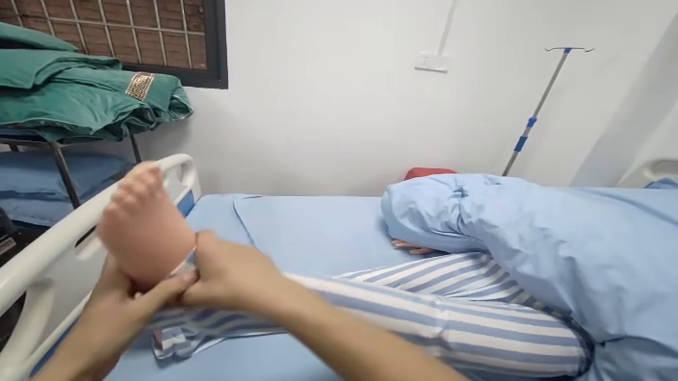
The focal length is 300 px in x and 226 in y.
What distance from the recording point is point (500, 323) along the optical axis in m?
0.486

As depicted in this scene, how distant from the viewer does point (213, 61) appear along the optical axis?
1.318 m

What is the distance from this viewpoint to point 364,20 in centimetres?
128.5

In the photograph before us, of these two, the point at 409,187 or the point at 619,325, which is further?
the point at 409,187

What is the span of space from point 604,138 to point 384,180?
1107 mm

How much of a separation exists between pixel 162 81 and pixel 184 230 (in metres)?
1.203

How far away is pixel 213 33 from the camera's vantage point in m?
1.256

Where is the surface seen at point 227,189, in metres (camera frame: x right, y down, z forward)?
(-0.657, -0.017, 1.787)

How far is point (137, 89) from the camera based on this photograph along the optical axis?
109.7 cm

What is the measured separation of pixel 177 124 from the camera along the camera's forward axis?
4.966 ft

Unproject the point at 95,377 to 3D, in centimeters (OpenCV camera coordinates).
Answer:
(-17.9, 18.1, 23.8)

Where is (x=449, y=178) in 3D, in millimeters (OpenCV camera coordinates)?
(341, -50, 905)

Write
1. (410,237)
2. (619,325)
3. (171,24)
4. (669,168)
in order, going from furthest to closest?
1. (171,24)
2. (669,168)
3. (410,237)
4. (619,325)

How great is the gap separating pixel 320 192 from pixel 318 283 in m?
1.447

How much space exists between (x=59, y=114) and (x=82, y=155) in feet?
2.379

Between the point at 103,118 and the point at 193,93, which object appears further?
the point at 193,93

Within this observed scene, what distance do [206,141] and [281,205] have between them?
810 mm

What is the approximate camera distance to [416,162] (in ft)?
5.329

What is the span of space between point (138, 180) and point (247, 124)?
142.5 cm

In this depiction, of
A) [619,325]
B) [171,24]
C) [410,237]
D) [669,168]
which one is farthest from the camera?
[171,24]

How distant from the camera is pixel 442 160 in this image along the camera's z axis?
1615 millimetres

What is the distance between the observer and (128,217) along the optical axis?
0.787ft

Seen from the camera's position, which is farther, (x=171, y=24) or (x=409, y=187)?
(x=171, y=24)
